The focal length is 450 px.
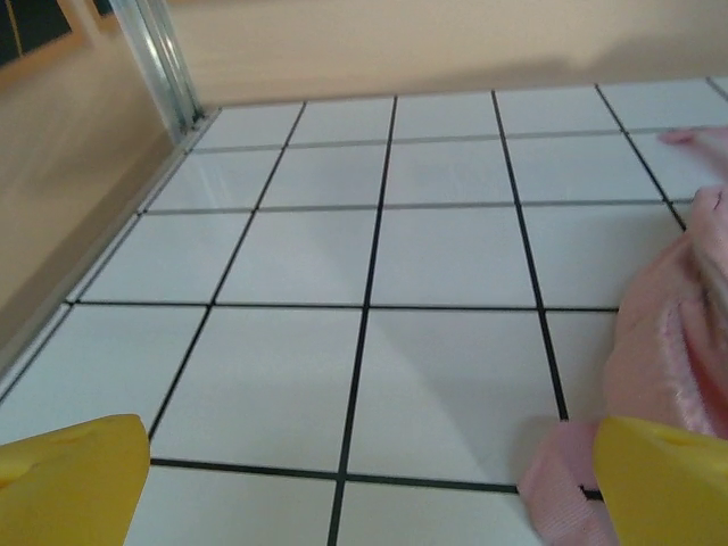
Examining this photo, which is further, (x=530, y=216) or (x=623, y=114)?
(x=623, y=114)

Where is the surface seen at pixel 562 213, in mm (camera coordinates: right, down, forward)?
(139, -43, 311)

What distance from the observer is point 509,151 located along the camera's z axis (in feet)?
1.24

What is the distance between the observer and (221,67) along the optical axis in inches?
20.29

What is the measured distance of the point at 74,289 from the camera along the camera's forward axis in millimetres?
312

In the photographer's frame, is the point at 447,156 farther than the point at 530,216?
Yes

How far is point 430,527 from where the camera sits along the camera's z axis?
0.18 metres

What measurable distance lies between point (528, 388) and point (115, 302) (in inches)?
10.23

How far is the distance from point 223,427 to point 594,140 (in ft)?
1.17

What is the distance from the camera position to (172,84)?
1.698 feet

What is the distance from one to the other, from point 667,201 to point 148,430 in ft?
1.16

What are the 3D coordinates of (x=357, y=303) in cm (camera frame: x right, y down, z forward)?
(-0.2, 1.7, 27.2)

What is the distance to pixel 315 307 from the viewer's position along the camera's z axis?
273mm

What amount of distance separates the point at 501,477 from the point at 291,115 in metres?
0.40

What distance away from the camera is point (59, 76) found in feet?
1.27

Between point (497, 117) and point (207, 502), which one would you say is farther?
point (497, 117)

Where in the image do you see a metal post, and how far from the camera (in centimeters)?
(165, 58), 50.0 centimeters

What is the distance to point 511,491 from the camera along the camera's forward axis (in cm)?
18.6
